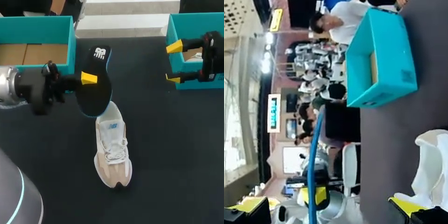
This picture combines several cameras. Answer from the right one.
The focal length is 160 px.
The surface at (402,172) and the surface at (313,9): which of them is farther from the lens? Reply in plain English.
Of the surface at (402,172) and the surface at (313,9), the more distant from the viewpoint is the surface at (313,9).

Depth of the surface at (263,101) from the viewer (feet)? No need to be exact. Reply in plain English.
The range from the camera to the surface at (263,101) is 23 feet.

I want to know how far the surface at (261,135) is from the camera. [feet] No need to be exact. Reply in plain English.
The surface at (261,135) lies at roughly 23 feet from the camera.

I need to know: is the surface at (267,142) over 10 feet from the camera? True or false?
true

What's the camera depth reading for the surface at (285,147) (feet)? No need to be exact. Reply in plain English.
The surface at (285,147) sits 23 feet from the camera.

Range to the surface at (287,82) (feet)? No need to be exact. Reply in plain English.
Along the camera's viewing axis, the surface at (287,82) is 23 feet out.

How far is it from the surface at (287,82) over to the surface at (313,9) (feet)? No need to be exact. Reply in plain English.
The surface at (287,82) and the surface at (313,9) are 11 feet apart.

